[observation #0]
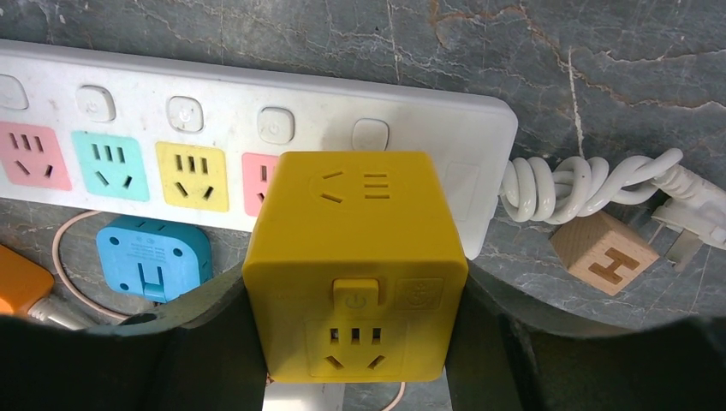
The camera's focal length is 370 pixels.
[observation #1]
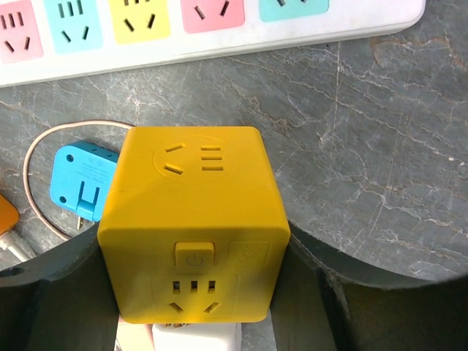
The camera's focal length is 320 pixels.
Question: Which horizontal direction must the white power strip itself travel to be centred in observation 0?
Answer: right

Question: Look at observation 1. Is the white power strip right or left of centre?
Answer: left

